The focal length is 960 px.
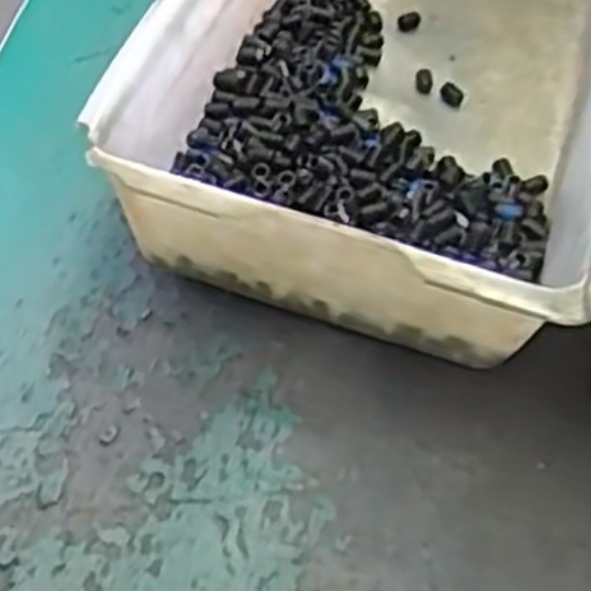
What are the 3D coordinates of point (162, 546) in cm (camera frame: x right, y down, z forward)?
(-3.3, 6.2, 23.7)

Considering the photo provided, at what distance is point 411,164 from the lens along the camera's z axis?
0.302m

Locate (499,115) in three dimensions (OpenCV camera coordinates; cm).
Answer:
(6.8, -6.0, 32.9)

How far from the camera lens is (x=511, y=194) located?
298 mm

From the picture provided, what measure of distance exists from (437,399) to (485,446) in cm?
1.8

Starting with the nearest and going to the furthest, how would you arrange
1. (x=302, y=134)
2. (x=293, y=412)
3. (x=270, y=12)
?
(x=293, y=412)
(x=302, y=134)
(x=270, y=12)

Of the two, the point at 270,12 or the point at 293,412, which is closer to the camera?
the point at 293,412

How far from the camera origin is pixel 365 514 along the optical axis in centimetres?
24.4

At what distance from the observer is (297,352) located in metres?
0.274

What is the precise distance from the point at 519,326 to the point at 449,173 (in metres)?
0.071

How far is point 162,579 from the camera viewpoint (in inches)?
9.14

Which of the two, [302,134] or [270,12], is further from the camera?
[270,12]

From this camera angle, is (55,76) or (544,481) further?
(55,76)

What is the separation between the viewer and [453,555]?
239mm

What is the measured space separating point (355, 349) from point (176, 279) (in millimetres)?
57

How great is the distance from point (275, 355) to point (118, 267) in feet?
0.186

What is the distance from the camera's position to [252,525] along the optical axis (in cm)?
24.1

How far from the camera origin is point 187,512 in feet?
0.796

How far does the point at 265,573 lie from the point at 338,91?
0.534 feet

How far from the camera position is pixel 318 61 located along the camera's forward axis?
0.334m

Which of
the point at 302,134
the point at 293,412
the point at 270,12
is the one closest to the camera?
the point at 293,412

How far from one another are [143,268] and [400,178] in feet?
0.272

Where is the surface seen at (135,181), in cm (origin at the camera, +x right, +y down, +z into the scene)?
(-4.0, -2.9, 23.9)
